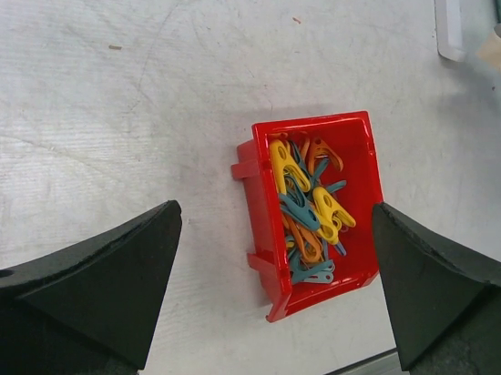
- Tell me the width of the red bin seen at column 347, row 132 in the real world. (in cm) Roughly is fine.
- approx. 13 centimeters
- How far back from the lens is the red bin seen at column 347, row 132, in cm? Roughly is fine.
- approx. 35 centimeters
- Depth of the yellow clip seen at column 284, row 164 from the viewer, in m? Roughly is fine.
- approx. 0.33 meters
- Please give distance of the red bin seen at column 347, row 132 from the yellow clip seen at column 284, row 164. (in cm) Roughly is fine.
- approx. 7 centimeters
